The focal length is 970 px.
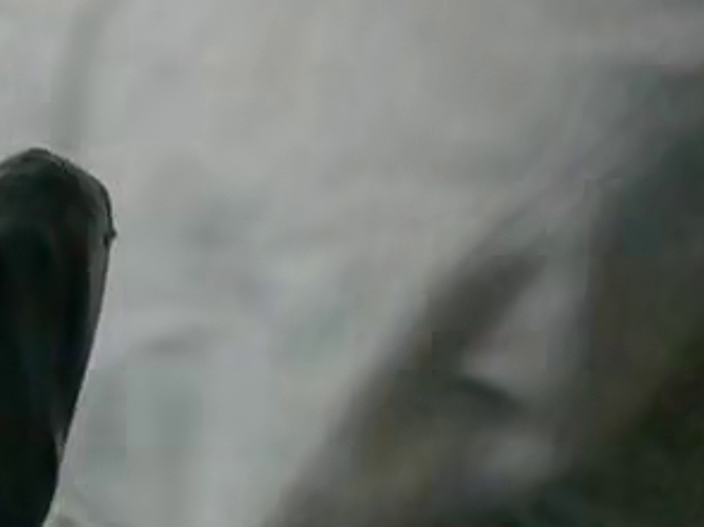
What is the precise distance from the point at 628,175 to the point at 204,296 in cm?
11.8

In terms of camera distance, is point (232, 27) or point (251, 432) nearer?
point (251, 432)

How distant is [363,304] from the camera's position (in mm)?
231

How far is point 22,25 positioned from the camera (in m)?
0.35

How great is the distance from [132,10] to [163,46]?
0.086 ft

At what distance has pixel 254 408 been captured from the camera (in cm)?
23.2

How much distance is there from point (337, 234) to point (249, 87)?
67 mm

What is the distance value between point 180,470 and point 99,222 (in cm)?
15.2

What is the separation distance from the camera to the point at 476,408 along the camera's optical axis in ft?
0.78

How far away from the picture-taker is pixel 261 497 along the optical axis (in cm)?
22.2

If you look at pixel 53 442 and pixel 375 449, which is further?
pixel 375 449

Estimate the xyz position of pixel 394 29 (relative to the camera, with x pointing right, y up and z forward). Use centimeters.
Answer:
(1.3, 7.1, 28.9)

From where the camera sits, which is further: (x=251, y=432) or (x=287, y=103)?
(x=287, y=103)

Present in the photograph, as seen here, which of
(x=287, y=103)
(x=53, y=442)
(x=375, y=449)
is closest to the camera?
(x=53, y=442)

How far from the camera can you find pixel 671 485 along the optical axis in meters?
0.35

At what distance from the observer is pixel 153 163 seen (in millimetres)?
285

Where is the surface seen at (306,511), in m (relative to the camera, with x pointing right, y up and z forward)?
(-0.010, -0.054, 0.219)

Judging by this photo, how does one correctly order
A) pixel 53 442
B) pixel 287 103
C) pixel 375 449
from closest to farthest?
pixel 53 442
pixel 375 449
pixel 287 103

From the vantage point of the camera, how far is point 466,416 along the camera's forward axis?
235mm

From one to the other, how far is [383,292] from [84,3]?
17.7 centimetres

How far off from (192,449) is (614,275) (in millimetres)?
116

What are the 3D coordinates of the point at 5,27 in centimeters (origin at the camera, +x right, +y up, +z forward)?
(-12.9, 8.8, 35.5)

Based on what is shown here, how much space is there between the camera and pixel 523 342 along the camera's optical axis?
238 millimetres
